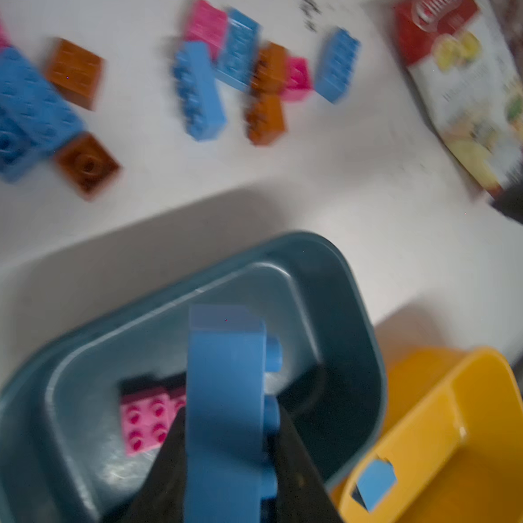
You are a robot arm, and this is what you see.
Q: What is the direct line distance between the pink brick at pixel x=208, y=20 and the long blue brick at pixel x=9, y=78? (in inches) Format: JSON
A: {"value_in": 6.3}
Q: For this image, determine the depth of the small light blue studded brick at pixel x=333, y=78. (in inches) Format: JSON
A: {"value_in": 12.0}
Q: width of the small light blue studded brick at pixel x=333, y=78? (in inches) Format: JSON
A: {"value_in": 1.4}
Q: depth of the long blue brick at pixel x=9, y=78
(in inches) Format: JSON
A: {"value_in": 7.8}
